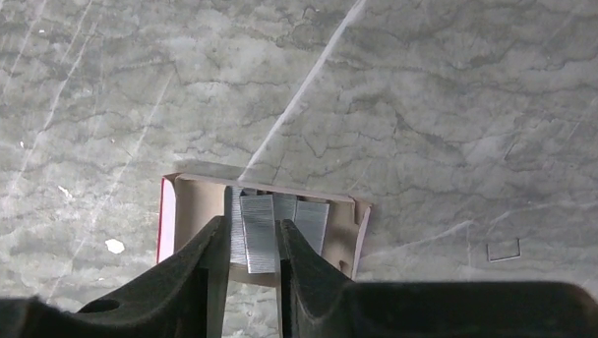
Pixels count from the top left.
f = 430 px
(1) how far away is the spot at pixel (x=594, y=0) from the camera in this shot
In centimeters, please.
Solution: It's roughly 14.9 cm from the lens.
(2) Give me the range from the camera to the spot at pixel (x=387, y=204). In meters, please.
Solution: The camera is 0.169 m from the spot at pixel (x=387, y=204).
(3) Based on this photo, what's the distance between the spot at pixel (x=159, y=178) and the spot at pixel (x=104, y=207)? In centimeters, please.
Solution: Somewhere around 2.7 cm.
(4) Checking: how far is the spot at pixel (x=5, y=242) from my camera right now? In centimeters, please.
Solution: The depth is 17.2 cm.
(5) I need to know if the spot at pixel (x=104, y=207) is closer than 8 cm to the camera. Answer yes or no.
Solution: no
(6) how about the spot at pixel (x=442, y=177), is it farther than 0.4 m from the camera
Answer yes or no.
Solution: no
